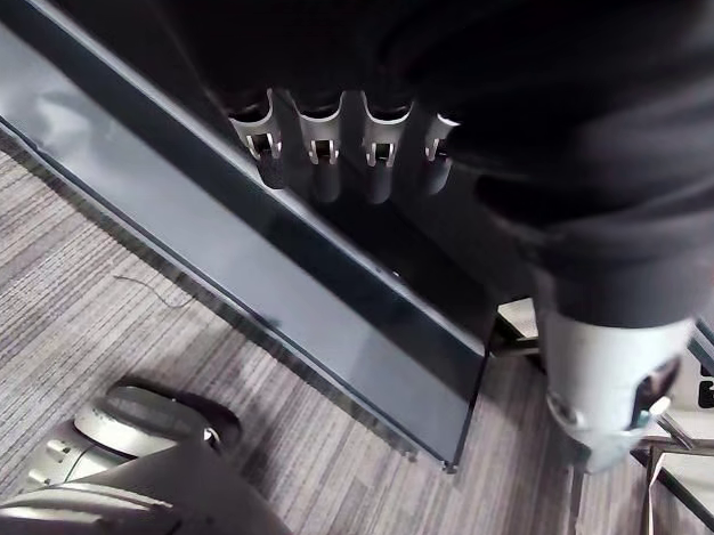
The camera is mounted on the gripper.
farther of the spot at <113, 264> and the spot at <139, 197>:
The spot at <113, 264>
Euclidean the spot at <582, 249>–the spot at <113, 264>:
61.7 cm
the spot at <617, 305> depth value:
7.1 cm
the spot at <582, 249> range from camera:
6.6 cm
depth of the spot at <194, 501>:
19.9 cm
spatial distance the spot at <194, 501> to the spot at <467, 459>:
68.1 cm
